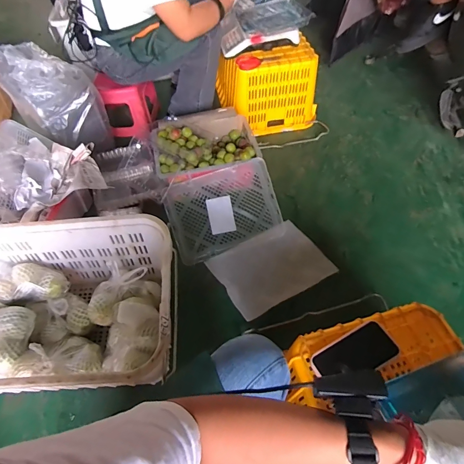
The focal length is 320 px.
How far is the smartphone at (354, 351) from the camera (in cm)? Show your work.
Edge pixels: (317, 375), (387, 333)
Real size across the line of sight ≈ 15.7 cm
Apparent size = √((387 − 317)² + (375 − 333)²) = 82 px
Depth = focal length × real size ÷ apparent size = 320 × 15.7 ÷ 82 = 61.3 cm
